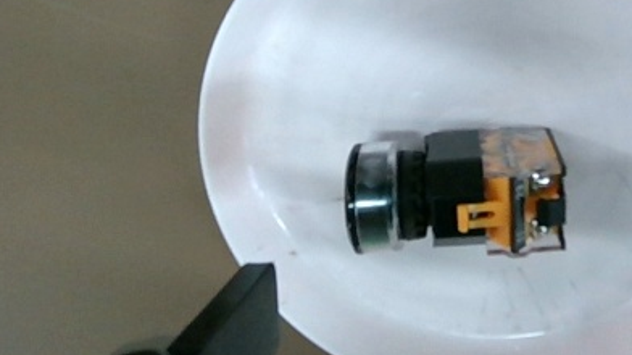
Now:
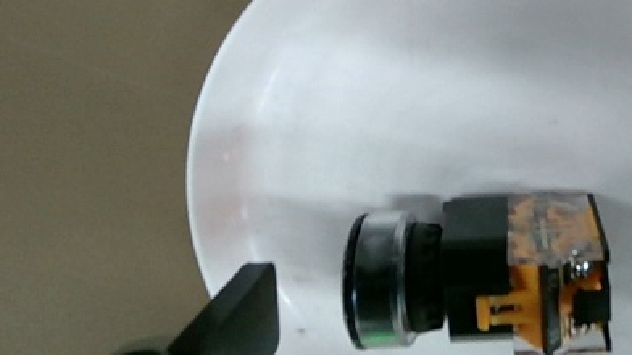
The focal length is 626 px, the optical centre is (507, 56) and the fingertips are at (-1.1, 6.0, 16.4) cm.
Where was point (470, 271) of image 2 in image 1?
[453, 183]
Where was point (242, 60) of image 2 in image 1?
[250, 13]
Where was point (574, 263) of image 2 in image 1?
[537, 177]
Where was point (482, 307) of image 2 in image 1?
[463, 213]
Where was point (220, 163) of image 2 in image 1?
[226, 104]
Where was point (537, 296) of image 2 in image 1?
[507, 203]
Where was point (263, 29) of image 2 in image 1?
out of view
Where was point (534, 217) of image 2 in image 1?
[502, 145]
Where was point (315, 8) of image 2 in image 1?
out of view
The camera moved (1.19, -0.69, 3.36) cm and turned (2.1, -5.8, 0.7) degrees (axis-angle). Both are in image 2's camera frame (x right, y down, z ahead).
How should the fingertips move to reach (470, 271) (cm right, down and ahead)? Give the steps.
Match in image 1: (453, 183)
Lens distortion: small
With the camera's turn undone = (453, 183) rotated by (-2.1, 5.8, -0.7) degrees = (518, 207)
Shift in y = 207 - 271 = -64 px
Pixels from centre = 207 - 56 = 151 px
Depth = (focal length · move down - pixels from centre · move ahead) / shift = (626 · (-0.69) - 151 · 3.36) / (-64) = (-431.94 - 507.36) / (-64) = -939.3 / (-64) = 14.7 cm
Right of the camera = (x - centre x) · depth / focal length = (470 - 507) · 14.7 / 626 = -0.9 cm
Down from the camera = (y - centre y) · depth / focal length = (271 - 56) · 14.7 / 626 = 5.0 cm
From the fingertips = (right, down, depth) - fingertips = (-0.9, 5.0, 14.7) - (-1.1, 6.0, 16.4) = (0.2, -1.0, -1.7) cm
Between the fingers? maybe
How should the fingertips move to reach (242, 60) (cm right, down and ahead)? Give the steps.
Match in image 1: (250, 13)
Lens distortion: small
With the camera's turn undone = (250, 13) rotated by (-2.1, 5.8, -0.7) degrees = (321, 40)
Shift in x = 321 - 242 = 79 px
Pixels from centre = 321 - 507 = -186 px
Depth = (focal length · move right - pixels from centre · move ahead) / shift = (626 · 1.19 - (-186) · 3.36) / 79 = (744.94 - (-624.96)) / 79 = 1369.9 / 79 = 17.3 cm
Right of the camera = (x - centre x) · depth / focal length = (242 - 507) · 17.3 / 626 = -7.3 cm
Down from the camera = (y - centre y) · depth / focal length = (60 - 56) · 17.3 / 626 = 0.1 cm
From the fingertips = (right, down, depth) - fingertips = (-7.3, 0.1, 17.3) - (-1.1, 6.0, 16.4) = (-6.2, -5.9, 0.9) cm
Between the fingers? no
